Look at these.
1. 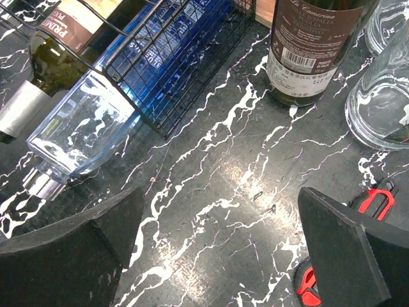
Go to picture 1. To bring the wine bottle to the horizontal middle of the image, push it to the left.
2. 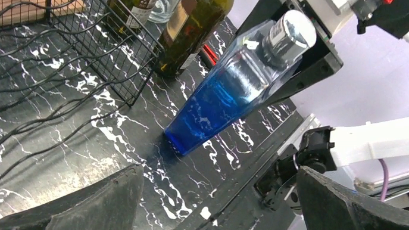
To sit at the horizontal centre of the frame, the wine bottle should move right.
